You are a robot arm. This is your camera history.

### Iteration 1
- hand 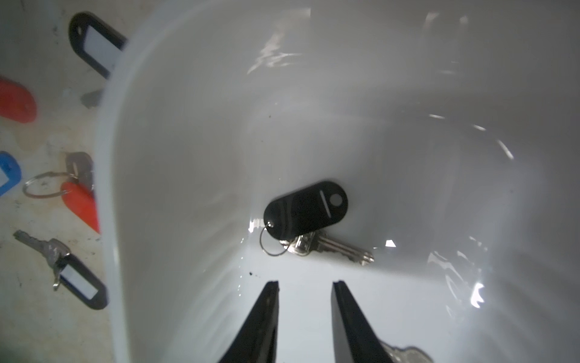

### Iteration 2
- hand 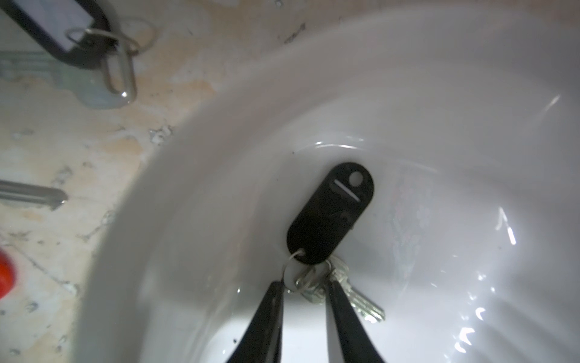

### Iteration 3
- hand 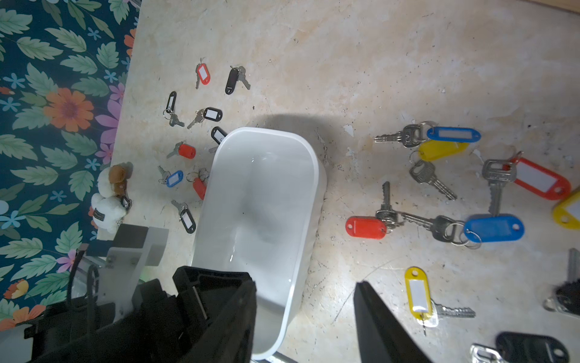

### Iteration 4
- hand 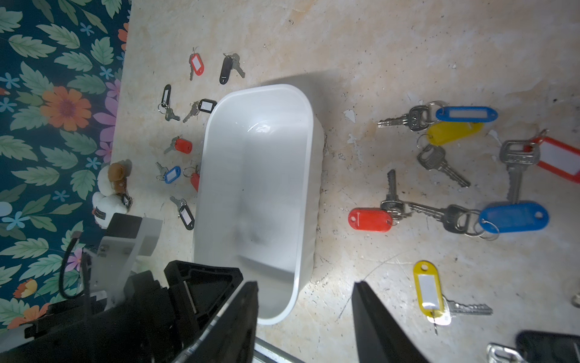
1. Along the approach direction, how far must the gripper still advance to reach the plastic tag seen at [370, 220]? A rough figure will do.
0.12 meters
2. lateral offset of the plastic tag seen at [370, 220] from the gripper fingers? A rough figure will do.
0.08 meters to the right
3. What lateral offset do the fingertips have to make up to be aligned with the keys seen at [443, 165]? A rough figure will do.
0.15 meters to the right
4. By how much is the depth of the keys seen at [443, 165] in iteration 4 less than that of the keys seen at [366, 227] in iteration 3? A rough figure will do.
0.04 meters
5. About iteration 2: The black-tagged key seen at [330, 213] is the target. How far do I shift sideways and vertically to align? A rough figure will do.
0.02 meters to the right / 0.03 meters up
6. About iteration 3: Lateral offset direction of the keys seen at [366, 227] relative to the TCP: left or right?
right
